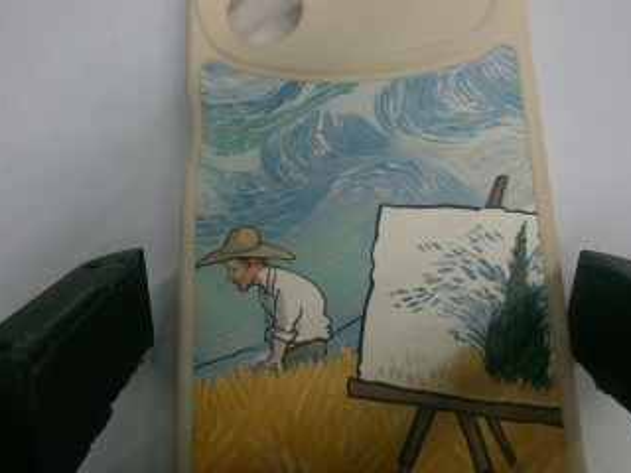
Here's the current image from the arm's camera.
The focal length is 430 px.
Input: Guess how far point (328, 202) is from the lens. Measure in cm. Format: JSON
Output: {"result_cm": 9.2}
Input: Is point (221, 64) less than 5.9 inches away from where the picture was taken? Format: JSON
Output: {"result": true}
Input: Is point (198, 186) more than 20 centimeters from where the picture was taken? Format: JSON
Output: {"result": false}
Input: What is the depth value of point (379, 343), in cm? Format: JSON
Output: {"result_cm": 8.6}
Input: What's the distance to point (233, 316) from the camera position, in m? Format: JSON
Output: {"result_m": 0.089}
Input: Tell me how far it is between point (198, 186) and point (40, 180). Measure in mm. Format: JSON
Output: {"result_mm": 50}
